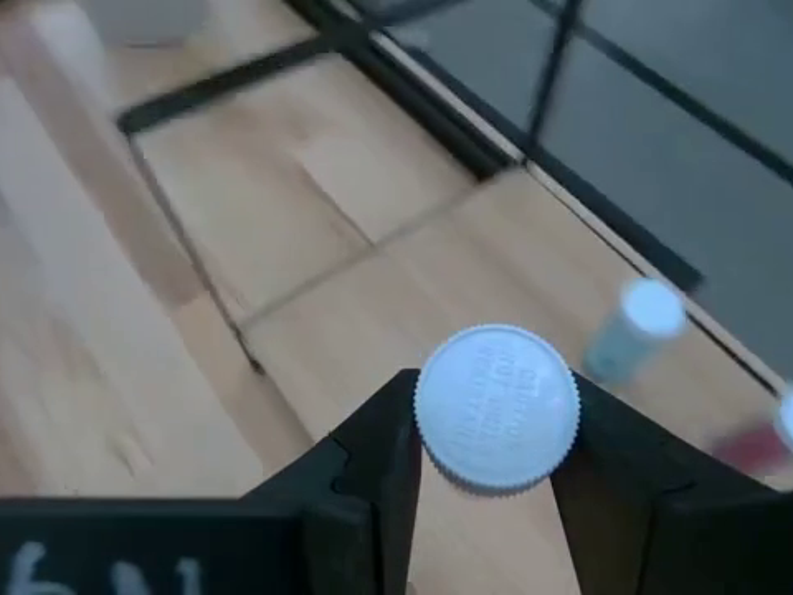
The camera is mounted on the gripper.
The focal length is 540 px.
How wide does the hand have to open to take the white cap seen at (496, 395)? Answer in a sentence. It's about 25 mm across.
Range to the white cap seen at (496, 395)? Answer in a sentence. The camera is 84 mm from the white cap seen at (496, 395).
